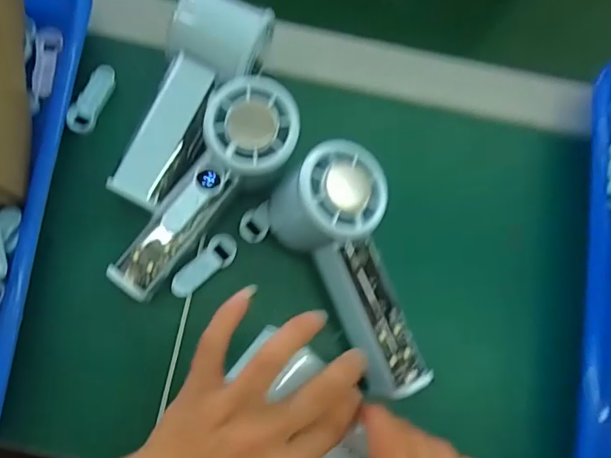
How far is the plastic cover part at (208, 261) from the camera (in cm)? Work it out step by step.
Edge pixels: (175, 296), (234, 238)
Actual size ≈ 5.7 cm
Size in the image = √((234 - 175)² + (296 - 238)²) = 83 px
Focal length ≈ 490 px
Depth = focal length × actual size / size in the image = 490 × 5.7 / 83 = 33.7 cm
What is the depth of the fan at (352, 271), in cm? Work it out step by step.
Edge pixels: (324, 141), (386, 399)
Actual size ≈ 16.8 cm
Size in the image = √((386 - 324)² + (399 - 141)²) = 265 px
Depth = focal length × actual size / size in the image = 490 × 16.8 / 265 = 31.1 cm
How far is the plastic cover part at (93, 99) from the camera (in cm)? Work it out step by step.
Edge pixels: (108, 65), (73, 132)
Actual size ≈ 5.4 cm
Size in the image = √((108 - 73)² + (132 - 65)²) = 76 px
Depth = focal length × actual size / size in the image = 490 × 5.4 / 76 = 34.8 cm
